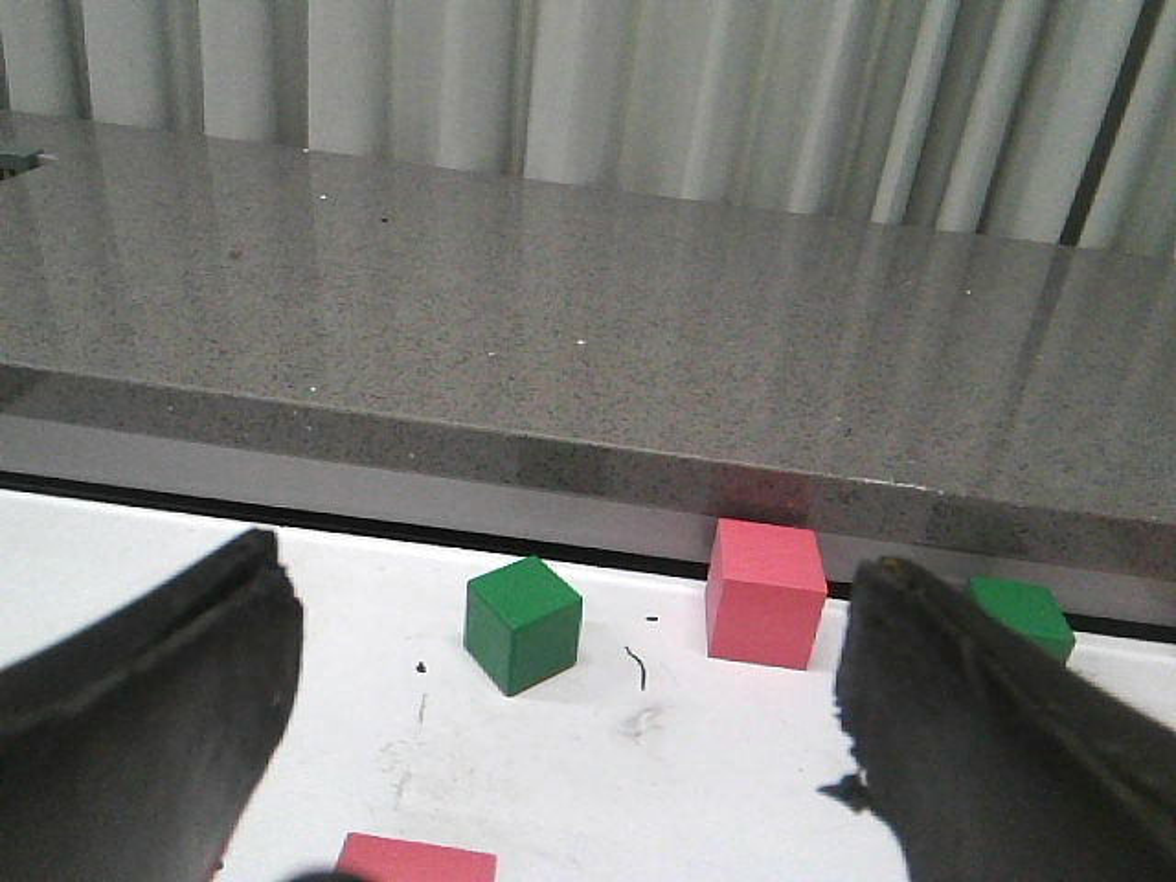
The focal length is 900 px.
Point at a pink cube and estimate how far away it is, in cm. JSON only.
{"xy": [765, 583], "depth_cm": 51.4}
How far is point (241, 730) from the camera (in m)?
0.095
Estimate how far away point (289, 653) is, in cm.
10.4
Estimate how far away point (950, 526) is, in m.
0.566
